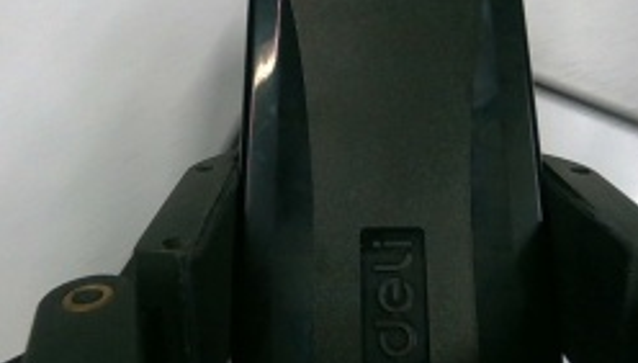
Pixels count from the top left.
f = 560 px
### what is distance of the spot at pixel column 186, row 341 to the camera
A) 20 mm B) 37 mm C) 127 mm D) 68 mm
D

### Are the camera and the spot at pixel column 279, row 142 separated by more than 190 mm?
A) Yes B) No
B

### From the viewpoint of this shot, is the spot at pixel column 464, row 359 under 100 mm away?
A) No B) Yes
B

